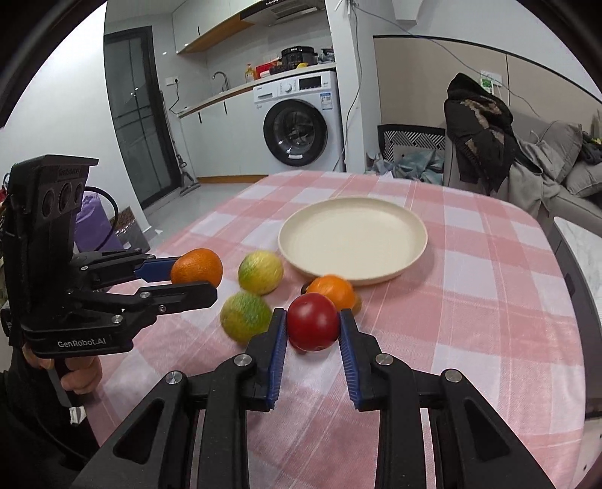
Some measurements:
camera to the point at column 134, row 198 longer than camera to the point at column 288, row 422? -> yes
what is distance of the point at column 446, row 259 to the camera
Answer in cm. Digits only. -> 26.2
the point at column 273, row 276 or the point at column 450, row 121 nearer to camera -> point at column 273, row 276
how far away is the point at column 174, row 245 from the camera in this shot
Answer in cm. Digits only. -> 38.2
